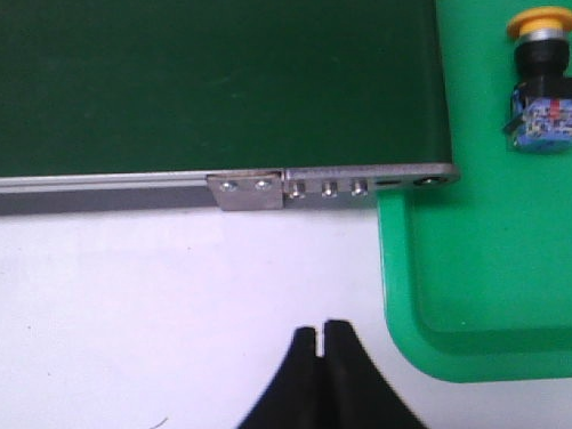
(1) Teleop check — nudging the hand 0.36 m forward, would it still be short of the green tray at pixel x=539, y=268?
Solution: No.
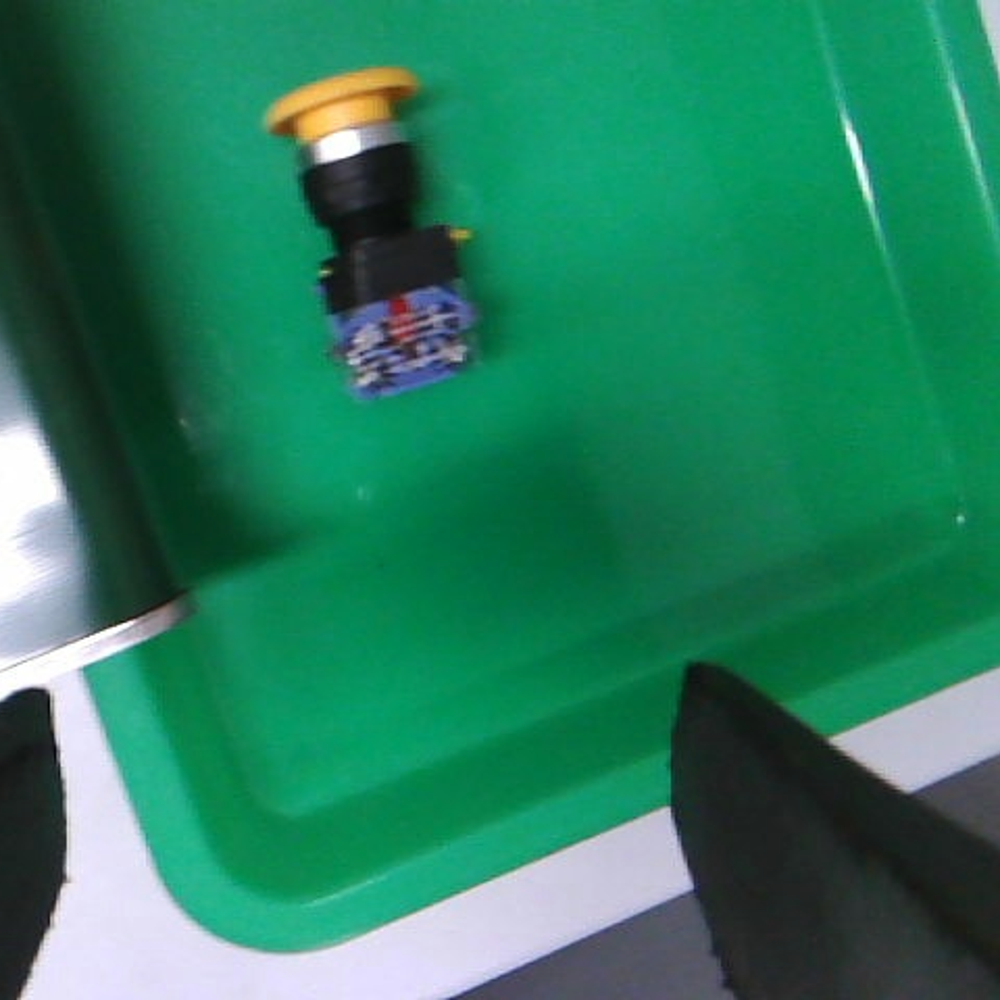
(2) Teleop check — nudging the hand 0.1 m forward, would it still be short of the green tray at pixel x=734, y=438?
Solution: Yes.
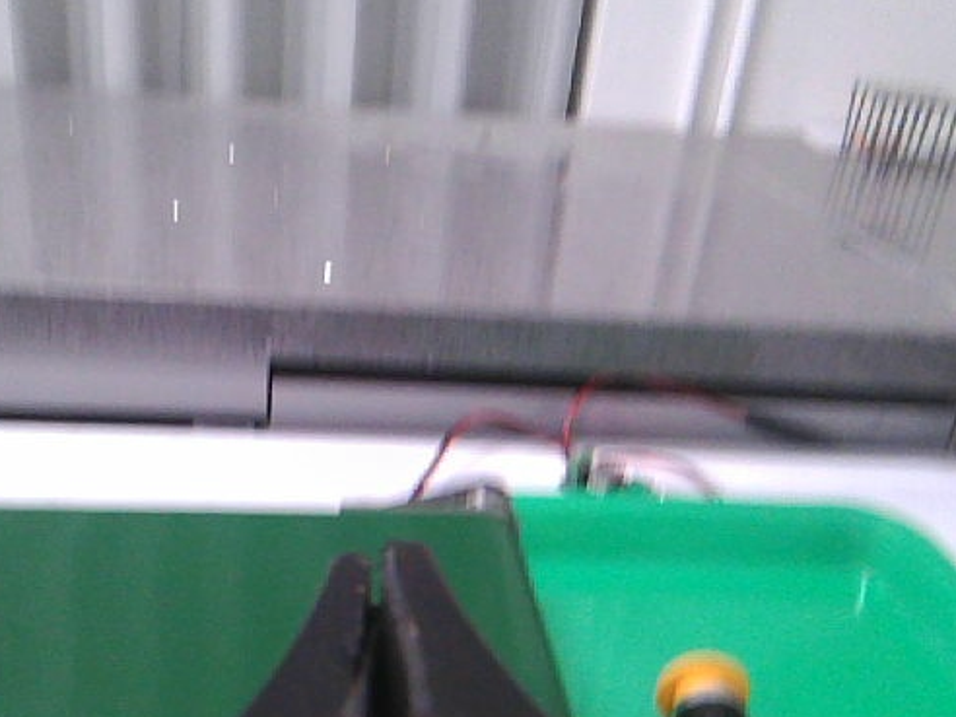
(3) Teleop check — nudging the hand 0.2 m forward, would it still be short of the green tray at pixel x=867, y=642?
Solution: Yes.
